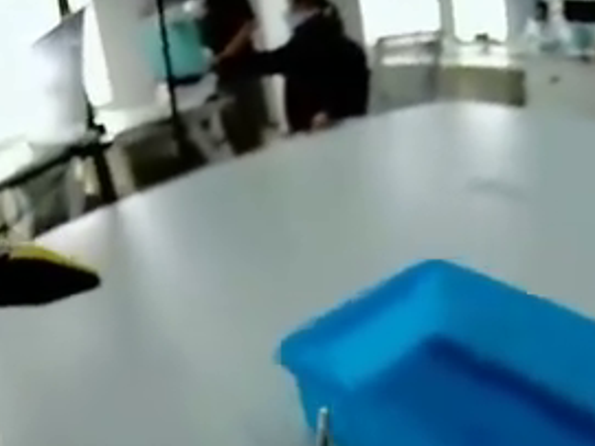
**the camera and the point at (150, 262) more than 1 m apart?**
No

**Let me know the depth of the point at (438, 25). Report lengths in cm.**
509.3 cm

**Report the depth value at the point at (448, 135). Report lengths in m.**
0.830 m

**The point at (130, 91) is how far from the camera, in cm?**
395.3 cm

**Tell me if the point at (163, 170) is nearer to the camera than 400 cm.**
Yes

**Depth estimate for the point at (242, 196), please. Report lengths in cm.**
64.2 cm

